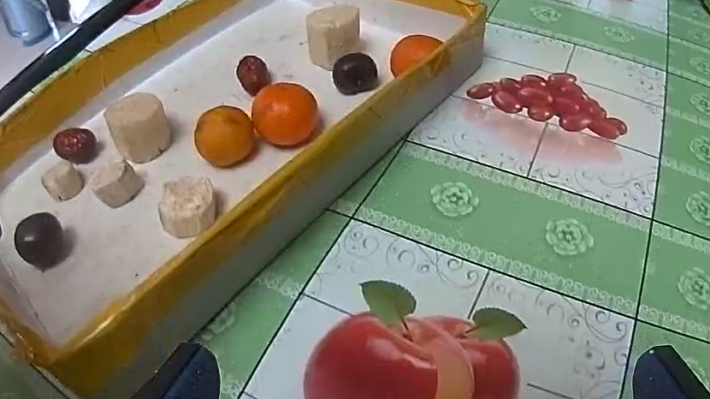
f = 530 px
### How much distance separates the camera from the orange @ (285, 112)? Answer in mm.
About 258 millimetres.

### Set the gripper width for the orange @ (285, 112): how wide is it? Answer in mm.
About 35 millimetres.

### Please tell me the depth of the dark wrinkled fruit @ (356, 74) as seen from the camera. Answer in mm.
About 295 millimetres.

